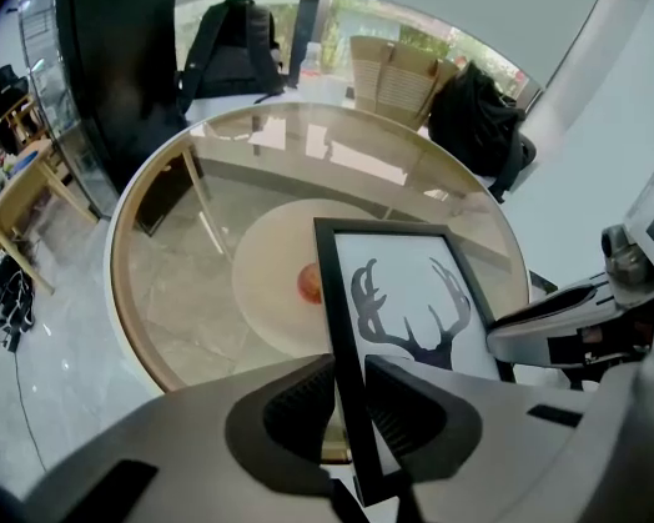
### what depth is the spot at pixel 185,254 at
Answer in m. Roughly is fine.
I'd estimate 0.61 m.

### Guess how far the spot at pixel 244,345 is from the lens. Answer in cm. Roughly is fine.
Its depth is about 50 cm.

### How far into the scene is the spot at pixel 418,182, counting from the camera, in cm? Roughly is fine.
45 cm or so.

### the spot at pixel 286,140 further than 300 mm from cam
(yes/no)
Yes

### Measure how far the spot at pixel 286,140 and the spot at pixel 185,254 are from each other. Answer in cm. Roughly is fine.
Straight line: 53 cm.

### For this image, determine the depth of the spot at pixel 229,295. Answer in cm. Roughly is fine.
I'd estimate 56 cm.

